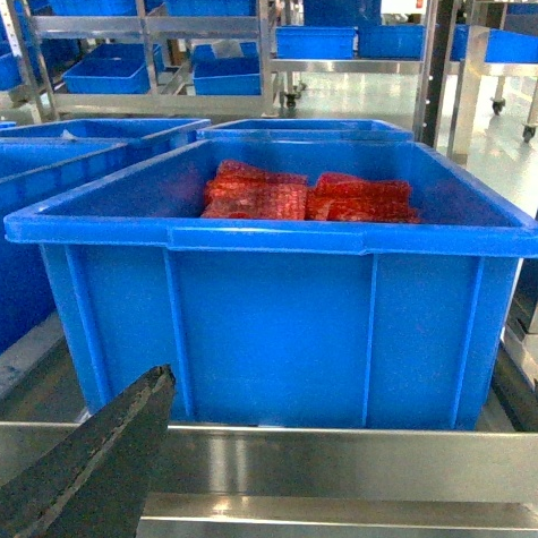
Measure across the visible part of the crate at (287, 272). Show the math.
Physical size ≈ 30.9 cm
Endpoints: (47, 268), (517, 277)
Size in pixels = √((517 - 47)² + (277 - 268)²) = 470 px
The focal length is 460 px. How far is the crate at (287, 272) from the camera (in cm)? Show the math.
Distance = focal length × physical size / size in pixels = 460 × 30.9 / 470 = 30.2 cm
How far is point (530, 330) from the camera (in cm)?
42.8
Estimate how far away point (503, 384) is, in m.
0.39
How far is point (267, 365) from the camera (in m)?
0.33
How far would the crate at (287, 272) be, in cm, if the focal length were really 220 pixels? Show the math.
Distance = focal length × physical size / size in pixels = 220 × 30.9 / 470 = 14.5 cm
